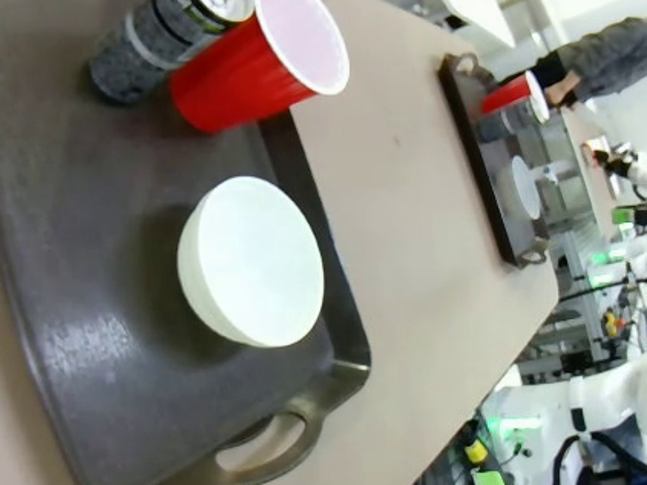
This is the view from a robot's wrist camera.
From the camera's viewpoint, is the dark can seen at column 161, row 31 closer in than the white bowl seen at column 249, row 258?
yes

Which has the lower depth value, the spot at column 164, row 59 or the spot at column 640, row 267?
spot at column 164, row 59

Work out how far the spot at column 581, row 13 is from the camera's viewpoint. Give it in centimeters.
322.2

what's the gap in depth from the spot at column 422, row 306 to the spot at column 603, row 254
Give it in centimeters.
229.4

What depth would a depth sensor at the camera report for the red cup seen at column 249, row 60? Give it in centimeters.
35.5

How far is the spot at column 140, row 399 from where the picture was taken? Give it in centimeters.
32.7

